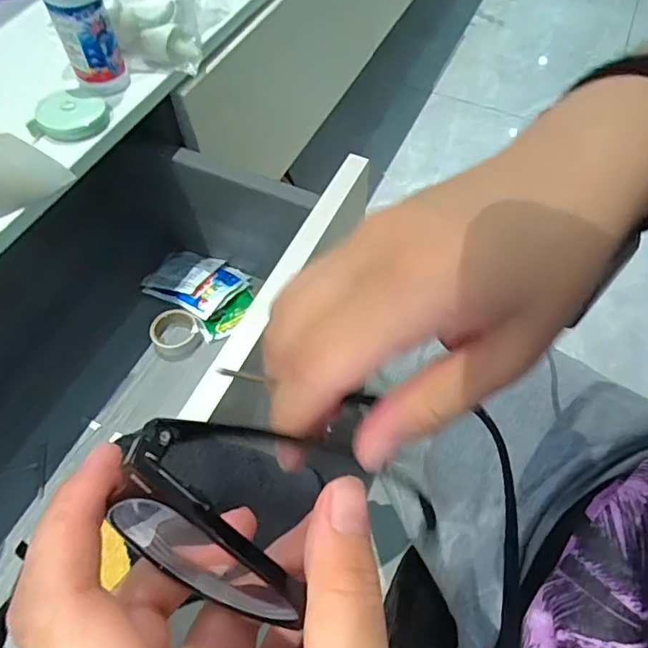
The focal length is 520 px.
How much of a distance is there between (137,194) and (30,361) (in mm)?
199

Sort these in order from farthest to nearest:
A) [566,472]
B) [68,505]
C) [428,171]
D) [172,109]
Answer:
[428,171] → [172,109] → [566,472] → [68,505]

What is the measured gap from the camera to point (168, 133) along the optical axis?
0.530 meters

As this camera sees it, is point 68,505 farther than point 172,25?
No

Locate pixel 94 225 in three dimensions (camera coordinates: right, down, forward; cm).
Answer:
(-22.6, -9.8, 54.3)

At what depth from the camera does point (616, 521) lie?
23.8cm

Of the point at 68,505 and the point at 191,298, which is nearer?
the point at 68,505

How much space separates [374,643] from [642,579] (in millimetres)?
169

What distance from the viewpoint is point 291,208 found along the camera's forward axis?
1.592 ft

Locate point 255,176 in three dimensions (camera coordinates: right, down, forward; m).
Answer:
(-0.062, -0.136, 0.495)

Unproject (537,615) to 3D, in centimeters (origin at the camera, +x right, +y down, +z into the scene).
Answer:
(10.2, 14.0, 24.0)

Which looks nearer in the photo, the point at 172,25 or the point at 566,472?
the point at 566,472

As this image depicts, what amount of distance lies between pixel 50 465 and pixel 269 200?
312mm

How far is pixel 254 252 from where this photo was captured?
573mm

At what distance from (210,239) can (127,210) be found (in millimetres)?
86

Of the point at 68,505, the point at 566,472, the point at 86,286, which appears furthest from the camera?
the point at 86,286

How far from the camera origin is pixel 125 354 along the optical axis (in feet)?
1.939

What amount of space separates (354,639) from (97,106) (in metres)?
0.440

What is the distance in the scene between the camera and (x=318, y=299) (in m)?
0.152

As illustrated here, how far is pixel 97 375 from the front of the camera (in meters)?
0.580

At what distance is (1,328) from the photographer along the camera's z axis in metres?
0.537

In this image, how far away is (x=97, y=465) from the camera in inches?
5.35

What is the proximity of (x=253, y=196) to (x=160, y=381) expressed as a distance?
206 millimetres
